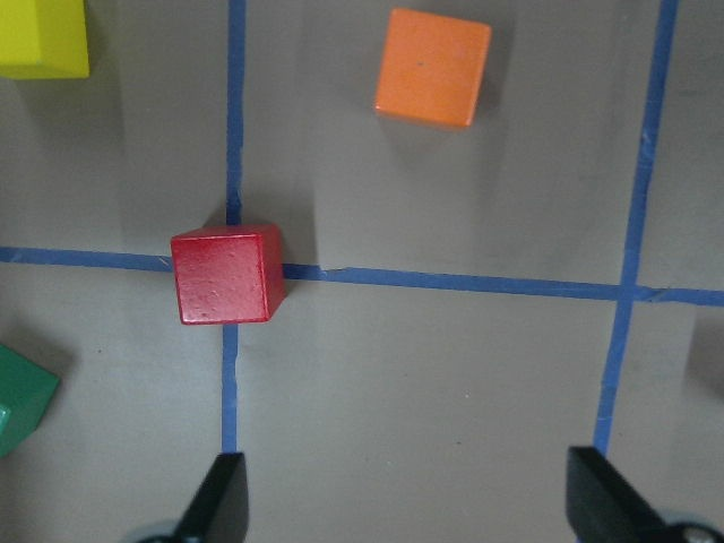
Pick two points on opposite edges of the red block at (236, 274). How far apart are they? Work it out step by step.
Actual size: about 5.8 cm
Edge pixels: (175, 279), (280, 271)
Size in the image = sqrt((280 - 175)^2 + (279 - 271)^2) = 105 px
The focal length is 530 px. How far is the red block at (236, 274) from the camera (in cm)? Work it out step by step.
Distance = focal length * actual size / size in the image = 530 * 5.8 / 105 = 29.3 cm
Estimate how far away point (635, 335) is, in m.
0.330
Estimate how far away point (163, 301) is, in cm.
33.5
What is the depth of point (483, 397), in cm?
34.1
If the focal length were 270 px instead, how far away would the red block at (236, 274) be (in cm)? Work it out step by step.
Distance = focal length * actual size / size in the image = 270 * 5.8 / 105 = 14.9 cm
